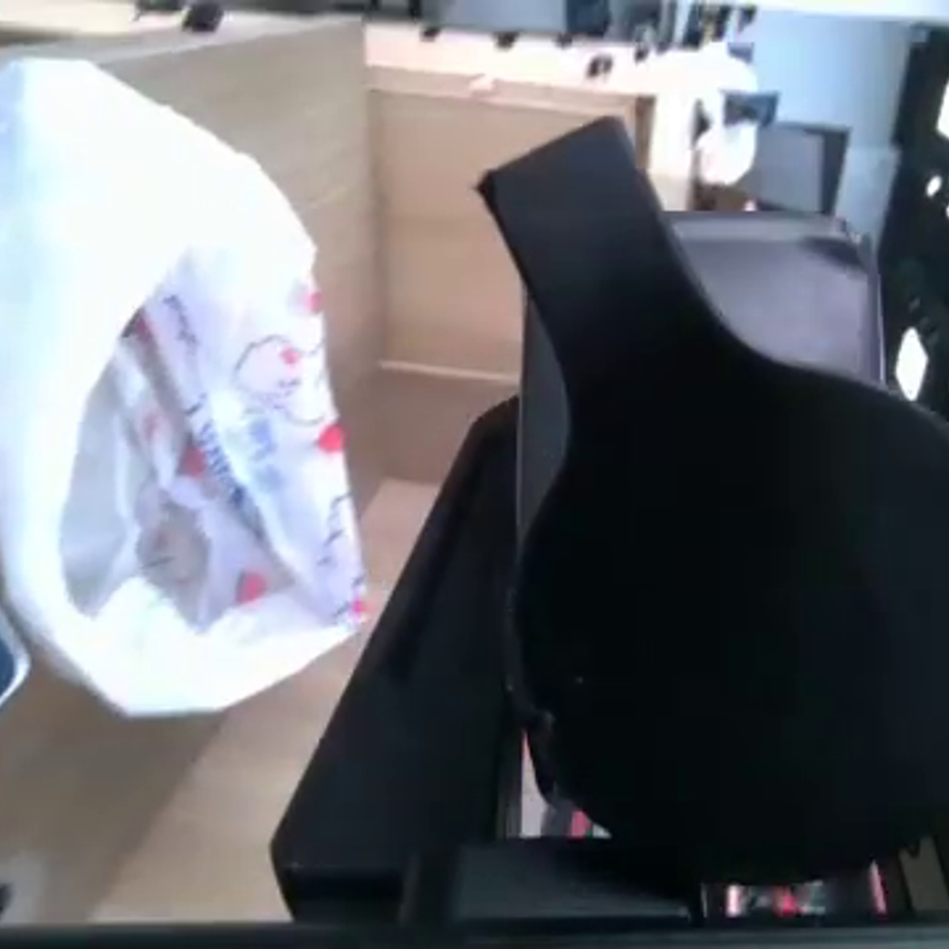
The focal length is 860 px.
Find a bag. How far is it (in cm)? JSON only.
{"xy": [162, 462], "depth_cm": 53.2}
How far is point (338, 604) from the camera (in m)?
0.563
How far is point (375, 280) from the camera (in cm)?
84.6
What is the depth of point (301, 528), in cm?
58.0
